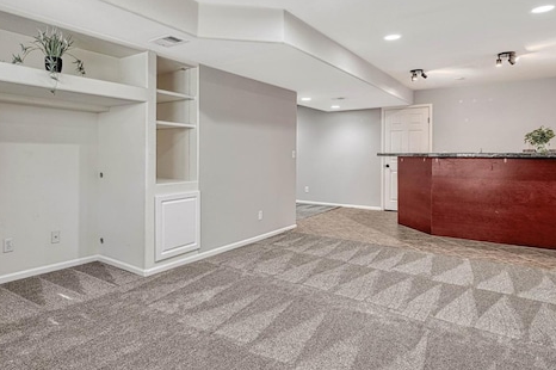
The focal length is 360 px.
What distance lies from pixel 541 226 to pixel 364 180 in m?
3.63

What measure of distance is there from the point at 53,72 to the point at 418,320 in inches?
134

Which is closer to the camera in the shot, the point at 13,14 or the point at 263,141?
the point at 13,14

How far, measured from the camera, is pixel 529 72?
5964 mm

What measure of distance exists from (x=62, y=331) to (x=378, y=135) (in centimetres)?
694

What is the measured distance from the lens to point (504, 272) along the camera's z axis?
3880mm

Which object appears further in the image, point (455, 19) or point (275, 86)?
point (275, 86)

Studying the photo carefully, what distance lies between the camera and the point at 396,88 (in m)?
6.60

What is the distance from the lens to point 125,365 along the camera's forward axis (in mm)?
2069

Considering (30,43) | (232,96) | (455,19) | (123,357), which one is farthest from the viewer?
(232,96)

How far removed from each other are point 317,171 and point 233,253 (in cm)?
468

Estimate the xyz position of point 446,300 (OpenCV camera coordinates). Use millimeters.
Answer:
(1378, 938, 3122)

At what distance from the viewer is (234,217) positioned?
4.71m

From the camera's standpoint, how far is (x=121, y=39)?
3.15 meters

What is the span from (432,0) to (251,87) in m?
2.45

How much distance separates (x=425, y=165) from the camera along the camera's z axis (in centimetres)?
558

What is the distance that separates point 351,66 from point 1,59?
12.7ft

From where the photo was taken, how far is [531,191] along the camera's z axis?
4.84m

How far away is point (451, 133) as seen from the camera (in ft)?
23.9

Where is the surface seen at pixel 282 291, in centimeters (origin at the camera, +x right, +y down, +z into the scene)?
(3, 92, 320)

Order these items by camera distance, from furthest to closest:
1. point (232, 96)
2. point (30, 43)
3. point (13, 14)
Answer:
point (232, 96)
point (30, 43)
point (13, 14)

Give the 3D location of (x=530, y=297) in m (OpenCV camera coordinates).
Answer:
(2.10, 0.93, 3.23)

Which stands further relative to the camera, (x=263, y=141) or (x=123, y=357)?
(x=263, y=141)
